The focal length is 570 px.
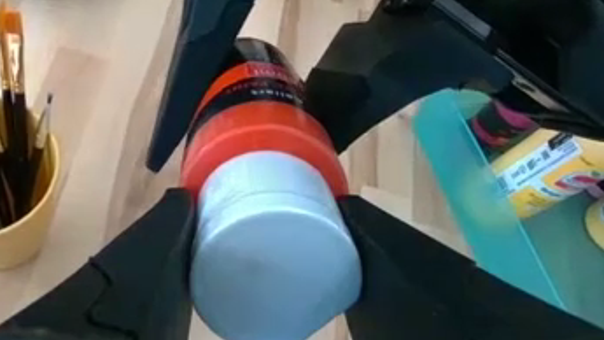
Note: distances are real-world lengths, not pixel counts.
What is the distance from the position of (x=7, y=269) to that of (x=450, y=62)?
1.053 feet

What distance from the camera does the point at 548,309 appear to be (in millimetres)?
70

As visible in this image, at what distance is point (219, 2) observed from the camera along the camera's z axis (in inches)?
5.27

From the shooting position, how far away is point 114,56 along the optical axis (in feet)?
1.445

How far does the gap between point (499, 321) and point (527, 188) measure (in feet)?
1.283

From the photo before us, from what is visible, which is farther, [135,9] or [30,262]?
[135,9]

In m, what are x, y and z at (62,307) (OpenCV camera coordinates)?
(-0.027, 0.016, 0.062)

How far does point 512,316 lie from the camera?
6.7 cm

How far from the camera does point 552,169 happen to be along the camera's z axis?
0.411 m

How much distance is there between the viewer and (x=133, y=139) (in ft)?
1.371

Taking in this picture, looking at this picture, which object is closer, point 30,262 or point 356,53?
point 356,53

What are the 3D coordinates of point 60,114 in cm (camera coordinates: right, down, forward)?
(-18.3, -4.1, 40.6)

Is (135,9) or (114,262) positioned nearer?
(114,262)

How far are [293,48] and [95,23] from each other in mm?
173

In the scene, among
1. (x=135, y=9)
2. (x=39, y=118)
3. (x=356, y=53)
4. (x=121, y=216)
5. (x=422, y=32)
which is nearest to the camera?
(x=422, y=32)

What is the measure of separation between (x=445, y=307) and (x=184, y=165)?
58mm

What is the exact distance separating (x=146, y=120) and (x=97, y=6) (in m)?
0.117

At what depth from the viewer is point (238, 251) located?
0.086 metres

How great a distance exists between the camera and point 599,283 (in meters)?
0.499

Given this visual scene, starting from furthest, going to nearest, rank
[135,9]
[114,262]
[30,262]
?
[135,9]
[30,262]
[114,262]

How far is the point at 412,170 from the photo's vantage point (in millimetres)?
487

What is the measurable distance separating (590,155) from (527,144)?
0.049m

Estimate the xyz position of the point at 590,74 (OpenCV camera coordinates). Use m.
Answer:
(0.072, -0.025, 0.153)
